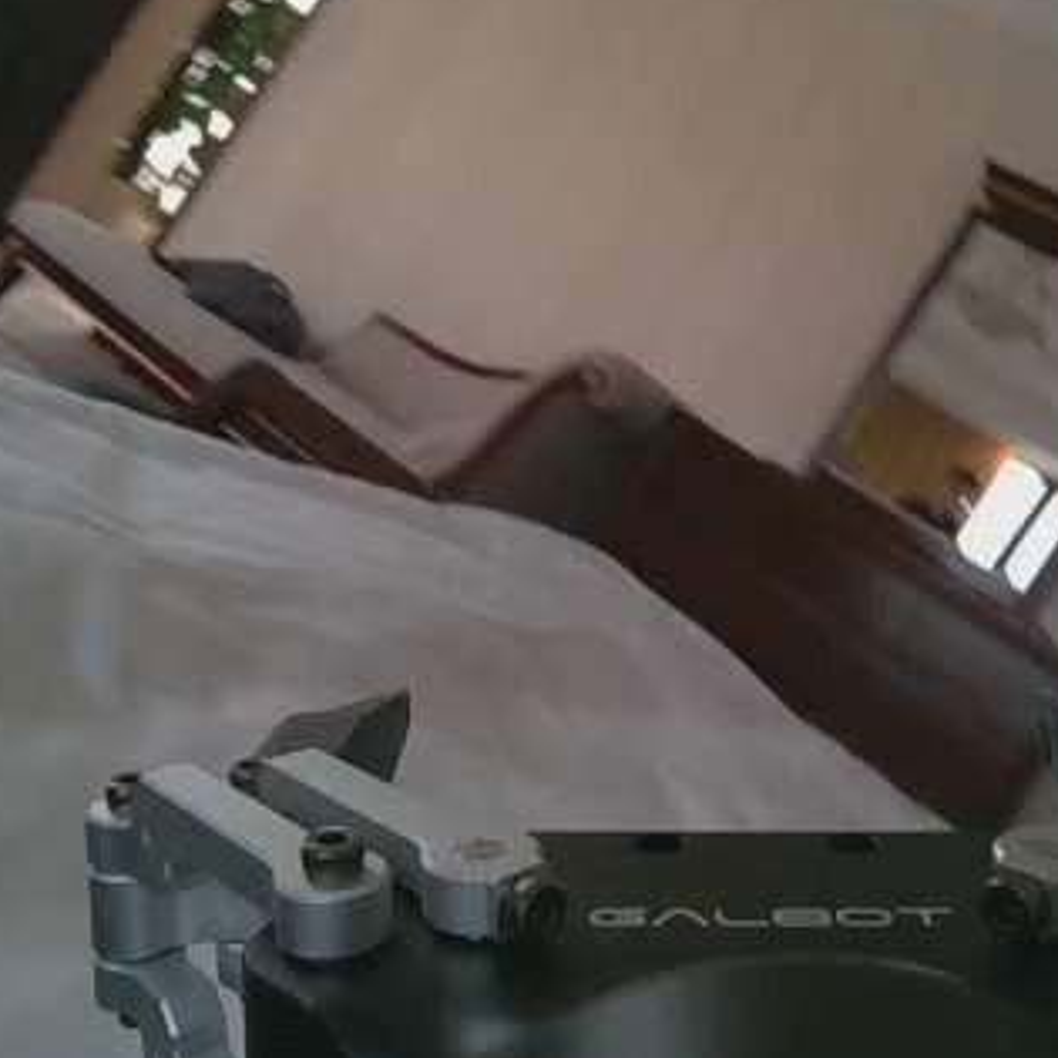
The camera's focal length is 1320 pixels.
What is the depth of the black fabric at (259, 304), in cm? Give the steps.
Real span ≈ 40.1 cm
Opposite edges: (187, 259), (307, 334)
Span in the image = sqrt((307 - 187)^2 + (334 - 259)^2) = 142 px
Distance = focal length * real span / span in the image = 1320 * 40.1 / 142 = 372.8 cm
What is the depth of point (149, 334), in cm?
341.7
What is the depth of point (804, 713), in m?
2.91
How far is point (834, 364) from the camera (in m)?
3.59
